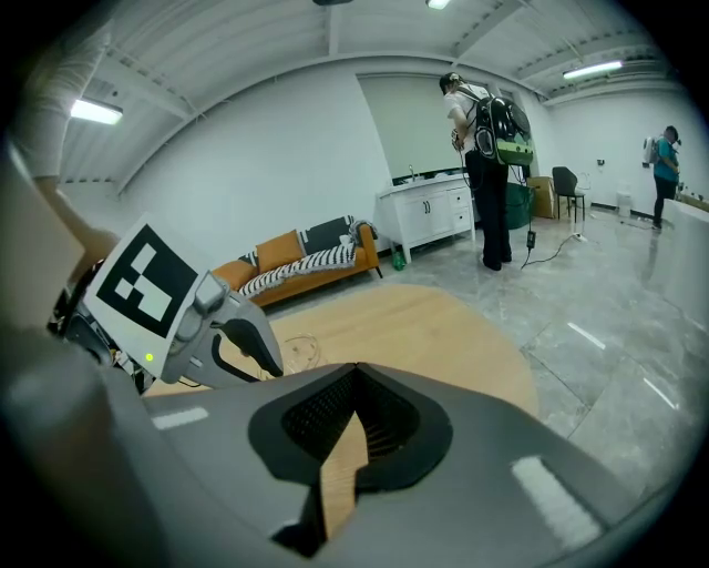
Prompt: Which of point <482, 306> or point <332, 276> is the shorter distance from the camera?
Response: point <482, 306>

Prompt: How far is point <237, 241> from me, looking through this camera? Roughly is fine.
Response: approximately 1.8 meters

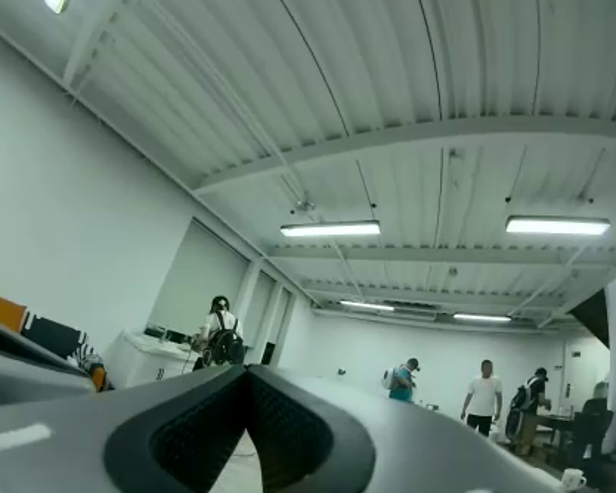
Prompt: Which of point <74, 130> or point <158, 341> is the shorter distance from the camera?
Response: point <74, 130>

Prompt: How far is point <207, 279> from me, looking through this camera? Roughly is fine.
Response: approximately 3.1 meters

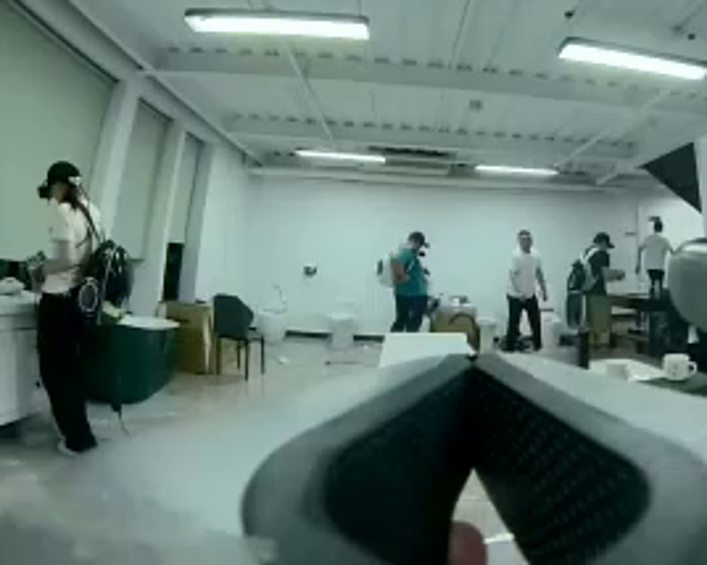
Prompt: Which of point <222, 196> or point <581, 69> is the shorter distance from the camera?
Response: point <581, 69>

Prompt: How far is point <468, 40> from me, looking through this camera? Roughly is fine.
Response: approximately 2.3 meters

